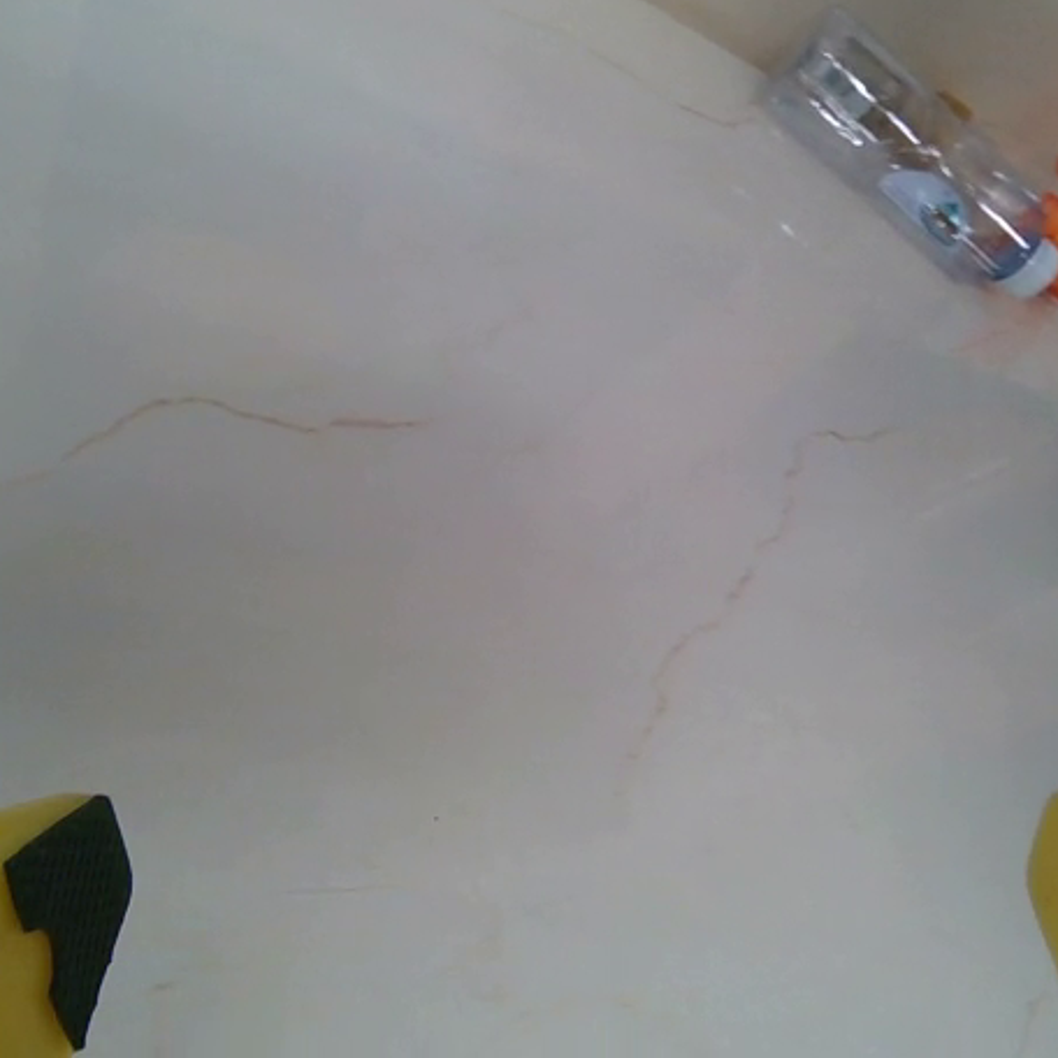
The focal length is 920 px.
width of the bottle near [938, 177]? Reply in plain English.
I'd say 0.065 metres.

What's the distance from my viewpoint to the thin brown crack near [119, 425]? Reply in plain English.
It's roughly 0.214 metres from the lens.

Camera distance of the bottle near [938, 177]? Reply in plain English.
Depth: 0.464 metres.

